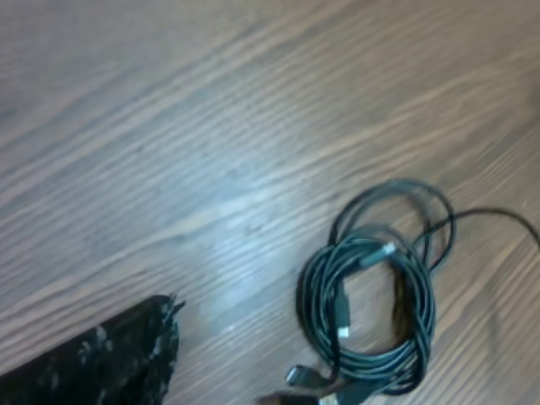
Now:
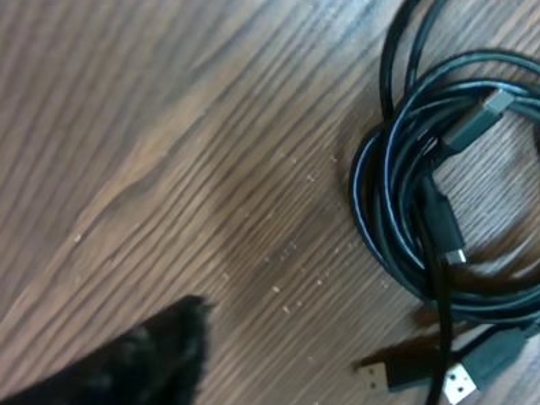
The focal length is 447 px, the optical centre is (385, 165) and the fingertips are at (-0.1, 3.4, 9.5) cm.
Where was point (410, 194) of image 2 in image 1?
[333, 288]
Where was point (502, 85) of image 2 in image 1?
[391, 243]
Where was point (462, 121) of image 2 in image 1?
[369, 254]
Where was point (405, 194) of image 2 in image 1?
[330, 287]
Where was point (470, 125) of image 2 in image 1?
[374, 256]
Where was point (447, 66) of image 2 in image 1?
[367, 229]
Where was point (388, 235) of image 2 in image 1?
[315, 307]
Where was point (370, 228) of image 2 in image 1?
[305, 302]
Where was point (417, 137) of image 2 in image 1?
[344, 257]
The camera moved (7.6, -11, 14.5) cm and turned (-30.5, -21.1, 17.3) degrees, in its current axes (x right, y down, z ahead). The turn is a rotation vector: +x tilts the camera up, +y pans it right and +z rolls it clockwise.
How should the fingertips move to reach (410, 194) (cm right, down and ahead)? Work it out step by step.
Same point in image 1: (333, 288)
Lens distortion: small
With the camera's turn undone = (333, 288) rotated by (30.5, 21.1, -17.3) degrees = (505, 29)
Shift in y = 29 - 194 = -165 px
Pixels from centre = 29 - 165 = -136 px
Depth = (focal length * move down - pixels from centre * move ahead) / shift = (447 * (-11) - (-136) * 14.5) / (-165) = (-4917 - (-1972)) / (-165) = -2945 / (-165) = 17.8 cm
Right of the camera = (x - centre x) * depth / focal length = (410 - 385) * 17.8 / 447 = 1.0 cm
Down from the camera = (y - centre y) * depth / focal length = (194 - 165) * 17.8 / 447 = 1.2 cm
Offset = (right, down, depth) - fingertips = (1.0, 1.2, 17.8) - (-0.1, 3.4, 9.5) = (1.1, -2.2, 8.3) cm
Would closing now pinch that exact spot? no
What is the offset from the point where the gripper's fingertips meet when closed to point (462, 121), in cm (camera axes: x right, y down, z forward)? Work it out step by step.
Same point in image 1: (369, 254)
Lens distortion: small
With the camera's turn undone = (369, 254) rotated by (30.5, 21.1, -17.3) degrees = (535, -19)
Shift in y = -19 - 121 = -140 px
Pixels from centre = -19 - 165 = -184 px
Depth = (focal length * move down - pixels from centre * move ahead) / shift = (447 * (-11) - (-184) * 14.5) / (-140) = (-4917 - (-2668)) / (-140) = -2249 / (-140) = 16.1 cm
Right of the camera = (x - centre x) * depth / focal length = (462 - 385) * 16.1 / 447 = 2.8 cm
Down from the camera = (y - centre y) * depth / focal length = (121 - 165) * 16.1 / 447 = -1.6 cm
Offset = (right, down, depth) - fingertips = (2.8, -1.6, 16.1) - (-0.1, 3.4, 9.5) = (2.9, -5.0, 6.6) cm
Would closing now pinch that exact spot? no
